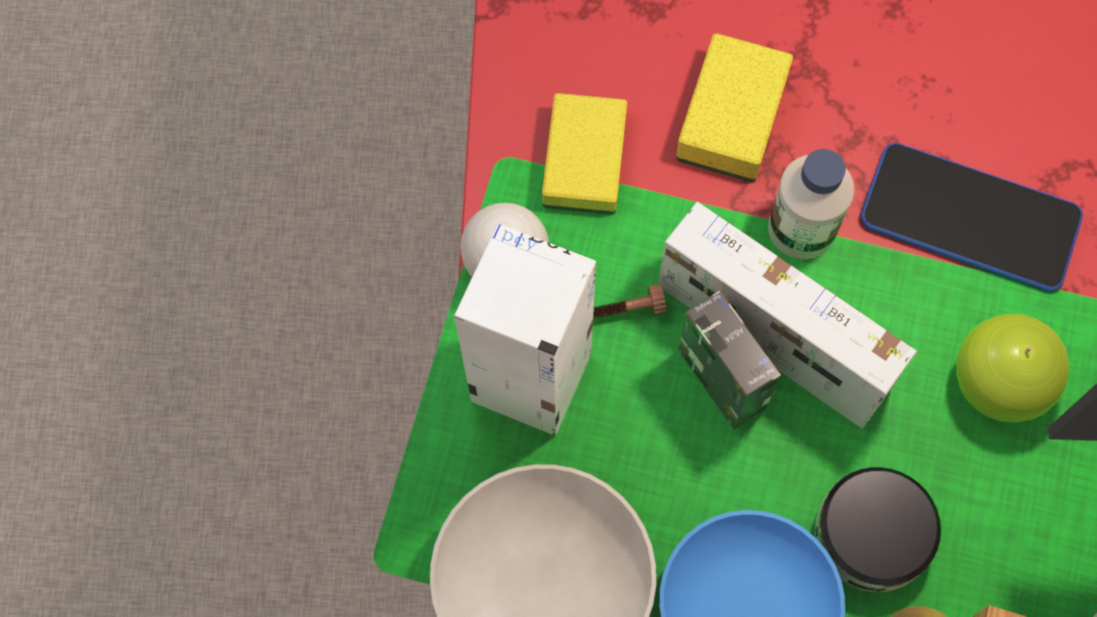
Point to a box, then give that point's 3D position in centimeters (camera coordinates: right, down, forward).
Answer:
[786, 314], at (16.7, 0.5, 107.9)

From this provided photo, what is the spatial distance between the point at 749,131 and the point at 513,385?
28.9 cm

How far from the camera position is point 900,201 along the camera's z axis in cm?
119.8

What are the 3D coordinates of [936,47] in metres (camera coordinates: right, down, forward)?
(0.316, -0.213, 1.254)

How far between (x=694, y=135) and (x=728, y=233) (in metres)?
0.119

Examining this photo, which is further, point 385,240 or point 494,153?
point 385,240

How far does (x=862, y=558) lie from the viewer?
42.37 inches

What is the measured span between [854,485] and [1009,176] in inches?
11.73

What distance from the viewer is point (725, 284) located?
3.579ft

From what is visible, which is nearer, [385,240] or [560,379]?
[560,379]

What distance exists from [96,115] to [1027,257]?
154.1 cm

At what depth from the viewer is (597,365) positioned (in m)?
1.163

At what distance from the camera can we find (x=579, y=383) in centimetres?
115.8

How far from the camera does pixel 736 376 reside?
41.98 inches

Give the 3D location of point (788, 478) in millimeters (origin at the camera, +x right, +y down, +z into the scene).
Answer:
(177, 125, 1132)

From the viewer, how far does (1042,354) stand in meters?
1.088

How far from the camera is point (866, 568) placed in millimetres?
1074

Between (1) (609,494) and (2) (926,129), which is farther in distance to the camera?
(2) (926,129)
